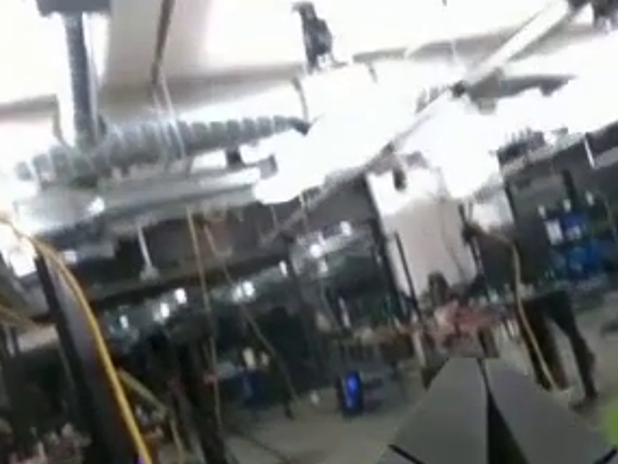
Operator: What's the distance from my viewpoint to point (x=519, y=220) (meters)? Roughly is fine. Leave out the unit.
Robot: 5.0
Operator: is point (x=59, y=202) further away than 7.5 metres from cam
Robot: no
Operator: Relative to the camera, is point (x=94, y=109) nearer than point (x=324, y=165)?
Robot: yes
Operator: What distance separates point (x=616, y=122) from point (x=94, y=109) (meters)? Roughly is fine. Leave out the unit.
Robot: 3.4
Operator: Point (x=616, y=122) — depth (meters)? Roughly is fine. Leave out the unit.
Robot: 4.6
